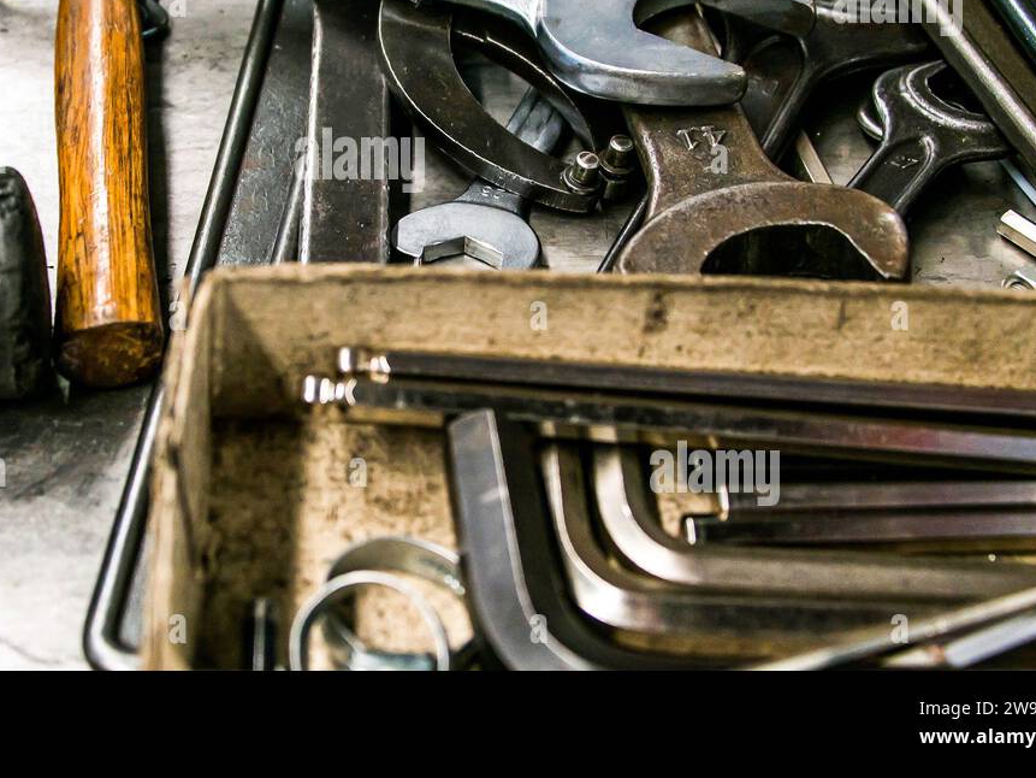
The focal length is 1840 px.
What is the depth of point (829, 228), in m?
0.529
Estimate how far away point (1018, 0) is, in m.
0.578
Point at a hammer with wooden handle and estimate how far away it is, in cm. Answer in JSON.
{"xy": [104, 151], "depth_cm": 55.6}
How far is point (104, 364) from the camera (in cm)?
52.4
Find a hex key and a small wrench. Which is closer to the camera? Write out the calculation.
Hex key: pixel (777, 563), depth ≈ 47.8 cm
Small wrench: pixel (485, 207), depth ≈ 56.8 cm
Depths: 47.8 < 56.8
Closer to the camera: hex key
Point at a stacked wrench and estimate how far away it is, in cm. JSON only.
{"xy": [718, 143], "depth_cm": 55.7}
